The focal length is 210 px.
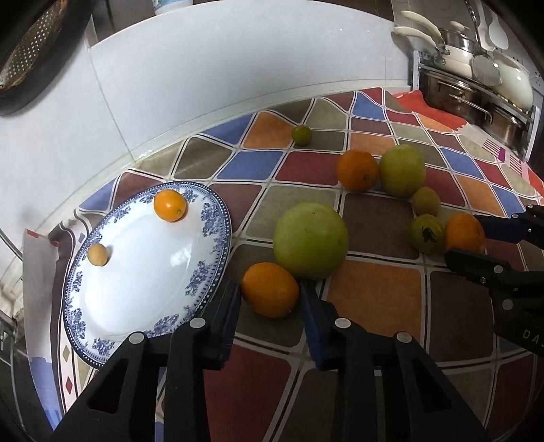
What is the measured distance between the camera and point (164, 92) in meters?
0.214

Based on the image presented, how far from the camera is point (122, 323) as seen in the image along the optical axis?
0.419 feet

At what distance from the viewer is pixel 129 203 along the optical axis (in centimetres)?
22.9

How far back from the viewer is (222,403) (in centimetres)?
8.9

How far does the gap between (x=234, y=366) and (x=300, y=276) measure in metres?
0.069

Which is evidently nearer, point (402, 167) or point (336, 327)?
point (336, 327)

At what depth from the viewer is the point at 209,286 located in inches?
5.16

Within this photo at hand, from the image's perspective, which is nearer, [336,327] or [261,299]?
[336,327]

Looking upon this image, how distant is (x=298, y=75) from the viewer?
0.946ft

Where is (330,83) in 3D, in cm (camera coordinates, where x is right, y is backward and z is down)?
(12.0, -32.3, -29.0)

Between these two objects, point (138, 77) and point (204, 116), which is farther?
point (204, 116)

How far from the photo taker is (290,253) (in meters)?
0.117

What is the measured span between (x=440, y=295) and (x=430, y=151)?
231 millimetres

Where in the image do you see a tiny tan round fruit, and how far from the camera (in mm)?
[98, 254], 167 mm

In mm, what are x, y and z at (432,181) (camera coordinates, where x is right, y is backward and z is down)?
(186, -180, -57)

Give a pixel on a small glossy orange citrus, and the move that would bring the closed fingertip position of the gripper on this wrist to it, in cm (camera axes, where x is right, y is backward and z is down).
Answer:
(170, 205), offset (-9.5, -5.3, -5.9)

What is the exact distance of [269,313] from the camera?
111mm

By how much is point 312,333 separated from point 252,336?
5.0 cm

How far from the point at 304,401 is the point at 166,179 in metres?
0.292
